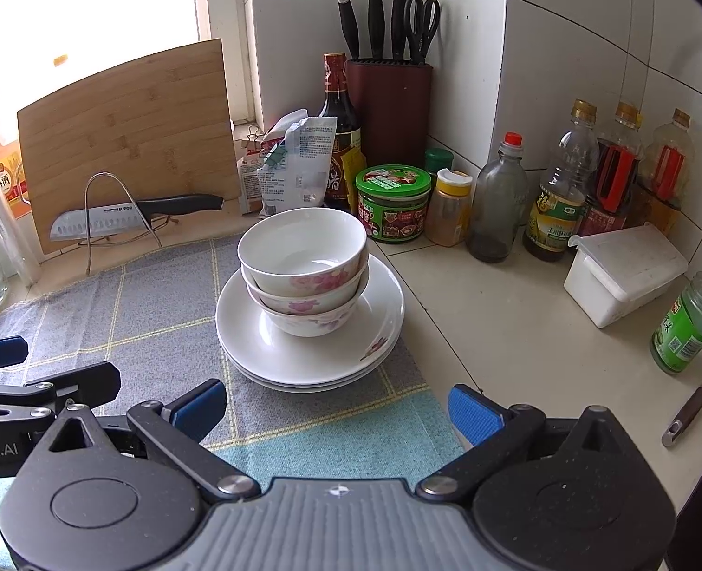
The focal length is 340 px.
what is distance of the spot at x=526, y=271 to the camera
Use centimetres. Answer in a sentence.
The estimated depth of the spot at x=526, y=271 from the camera is 43.8 cm.
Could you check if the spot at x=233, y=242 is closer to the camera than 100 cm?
yes
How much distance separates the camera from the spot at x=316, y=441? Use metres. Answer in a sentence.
The spot at x=316, y=441 appears at a camera distance of 0.269 m.
